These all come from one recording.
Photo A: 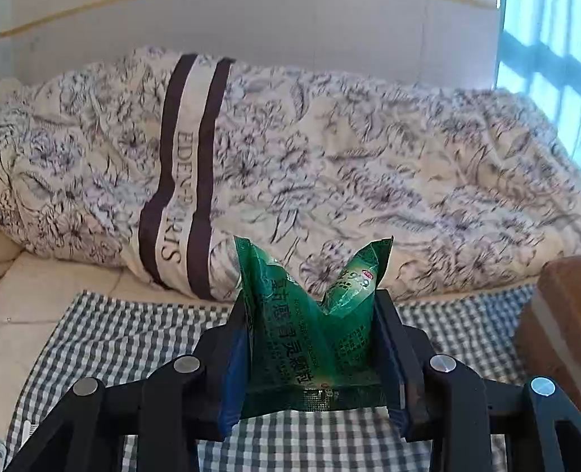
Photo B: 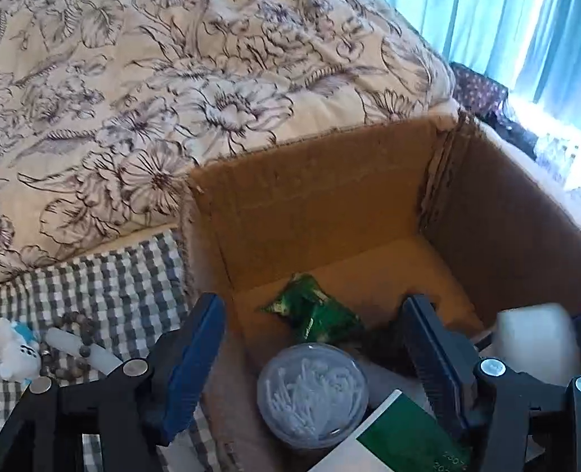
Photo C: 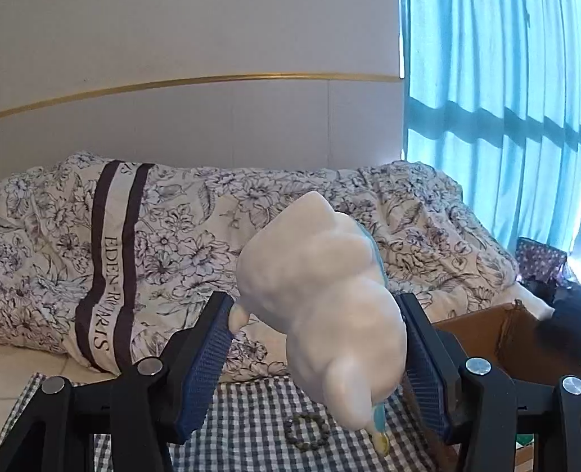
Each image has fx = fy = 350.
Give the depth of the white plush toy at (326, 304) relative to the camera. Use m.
0.089
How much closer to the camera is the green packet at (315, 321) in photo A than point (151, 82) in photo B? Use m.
0.300
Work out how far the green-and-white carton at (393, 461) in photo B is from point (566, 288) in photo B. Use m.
0.165
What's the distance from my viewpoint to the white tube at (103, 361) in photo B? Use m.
0.275
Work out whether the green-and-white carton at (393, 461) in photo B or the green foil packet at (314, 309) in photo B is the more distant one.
green foil packet
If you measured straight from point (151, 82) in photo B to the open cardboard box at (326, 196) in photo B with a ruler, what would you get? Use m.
0.306
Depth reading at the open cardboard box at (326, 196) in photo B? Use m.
0.259
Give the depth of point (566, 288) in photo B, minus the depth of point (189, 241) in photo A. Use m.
-0.363
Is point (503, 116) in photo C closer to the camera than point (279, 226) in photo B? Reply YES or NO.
NO
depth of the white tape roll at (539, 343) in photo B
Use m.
0.125
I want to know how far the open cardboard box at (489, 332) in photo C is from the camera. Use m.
0.535
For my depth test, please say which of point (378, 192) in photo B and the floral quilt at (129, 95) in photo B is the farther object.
floral quilt at (129, 95) in photo B
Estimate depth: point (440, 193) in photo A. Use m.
0.654
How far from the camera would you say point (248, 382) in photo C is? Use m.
0.616
